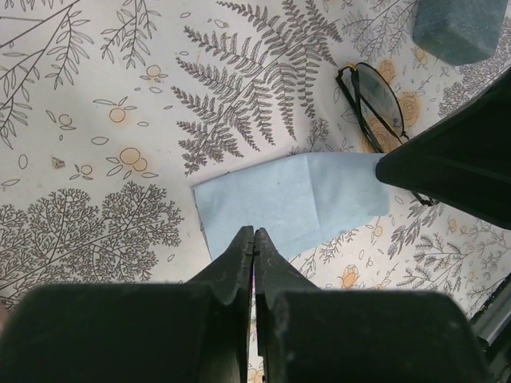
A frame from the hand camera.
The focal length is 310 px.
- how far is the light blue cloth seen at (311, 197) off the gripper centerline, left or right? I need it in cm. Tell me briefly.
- Around 4.3 cm right.
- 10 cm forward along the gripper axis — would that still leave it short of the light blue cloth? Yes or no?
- No.
